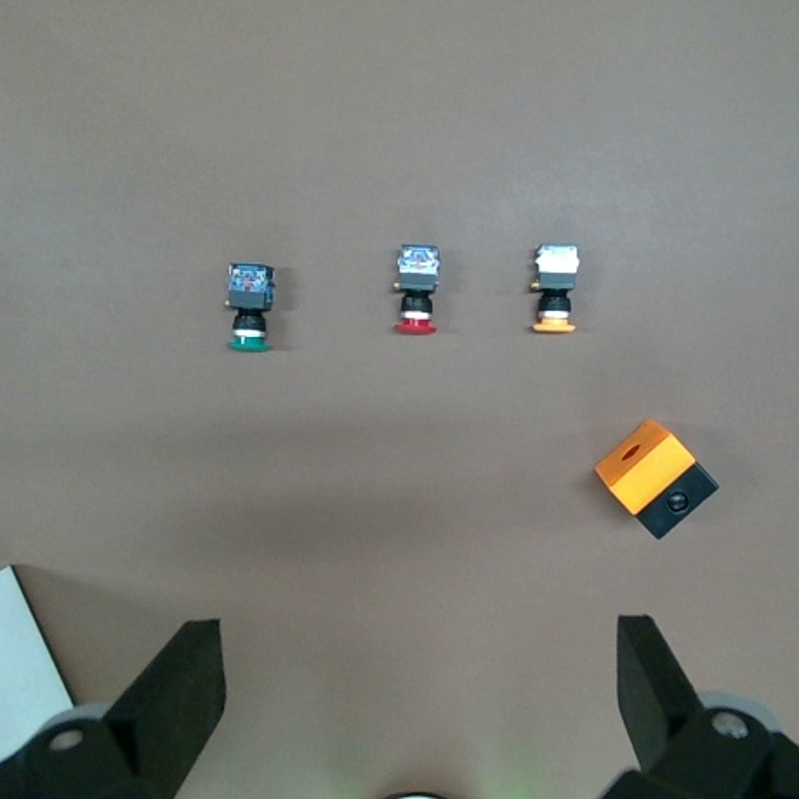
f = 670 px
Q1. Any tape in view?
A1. nope

